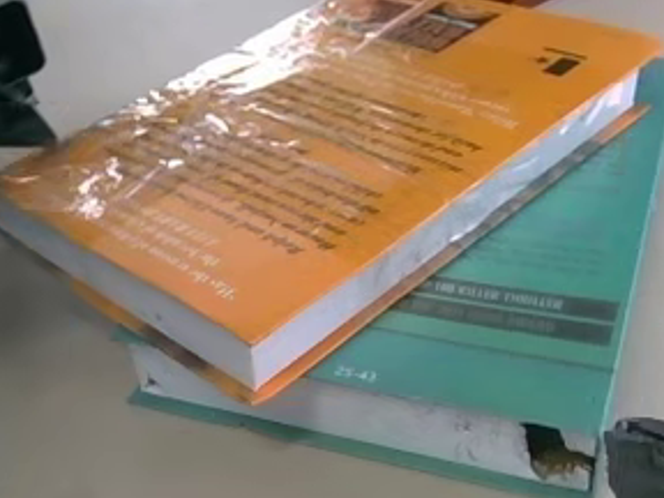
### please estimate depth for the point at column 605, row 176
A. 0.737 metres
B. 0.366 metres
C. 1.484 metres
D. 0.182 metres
B

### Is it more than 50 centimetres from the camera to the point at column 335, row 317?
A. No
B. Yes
A

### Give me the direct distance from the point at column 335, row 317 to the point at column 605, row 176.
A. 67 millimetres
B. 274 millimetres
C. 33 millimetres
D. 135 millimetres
D

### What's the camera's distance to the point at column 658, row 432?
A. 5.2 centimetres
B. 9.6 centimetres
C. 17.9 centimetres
B

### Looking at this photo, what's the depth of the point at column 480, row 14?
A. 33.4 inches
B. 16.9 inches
B

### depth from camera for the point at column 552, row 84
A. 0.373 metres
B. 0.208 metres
A

